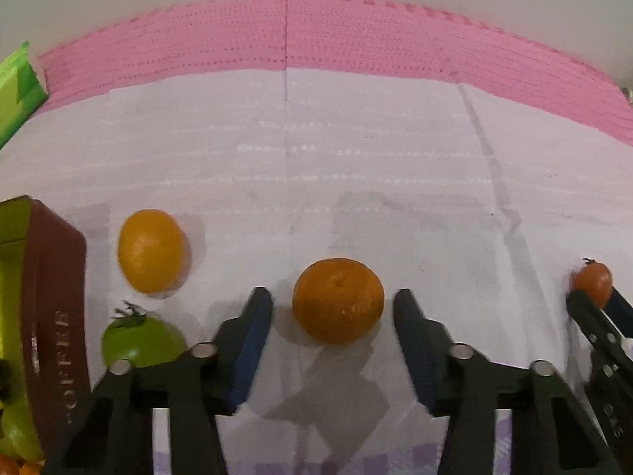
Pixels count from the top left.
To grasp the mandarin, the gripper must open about 1.5 in.
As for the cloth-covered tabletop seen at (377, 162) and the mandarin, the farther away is the cloth-covered tabletop.
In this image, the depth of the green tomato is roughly 3.5 in.
